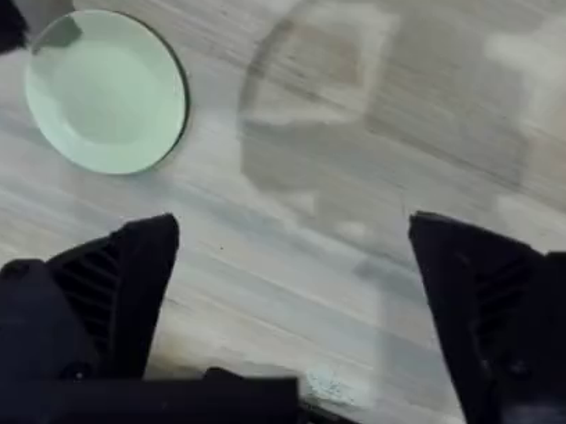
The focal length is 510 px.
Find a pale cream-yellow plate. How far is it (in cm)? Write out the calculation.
Position in the image: (107, 97)
Edges: (44, 30), (167, 152)
Apparent size = √((167 - 44)² + (152 - 30)²) = 173 px
Real size ≈ 11.8 cm
Distance = focal length · real size / apparent size = 510 · 11.8 / 173 = 34.8 cm
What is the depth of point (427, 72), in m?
0.337
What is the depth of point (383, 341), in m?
0.413
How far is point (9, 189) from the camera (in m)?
0.397
